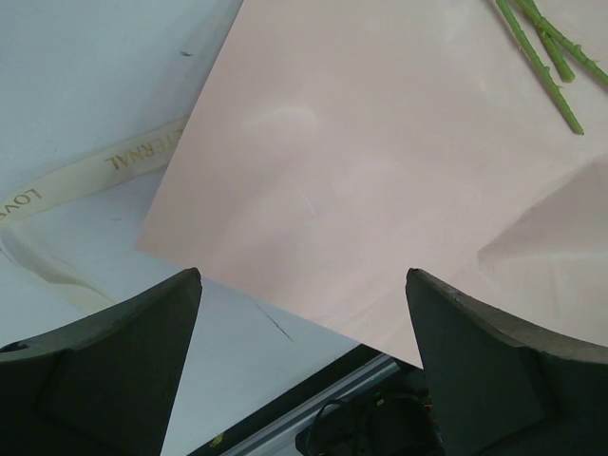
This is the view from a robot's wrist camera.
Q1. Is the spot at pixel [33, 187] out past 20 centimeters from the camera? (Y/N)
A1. Y

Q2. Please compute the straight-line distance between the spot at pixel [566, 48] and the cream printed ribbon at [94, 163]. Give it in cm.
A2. 32.6 centimeters

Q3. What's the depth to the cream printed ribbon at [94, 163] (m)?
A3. 0.249 meters

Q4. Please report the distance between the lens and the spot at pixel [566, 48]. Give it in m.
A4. 0.246 meters

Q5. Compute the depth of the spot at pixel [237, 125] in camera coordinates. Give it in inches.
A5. 9.7 inches

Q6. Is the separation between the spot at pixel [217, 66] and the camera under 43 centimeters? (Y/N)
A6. Y

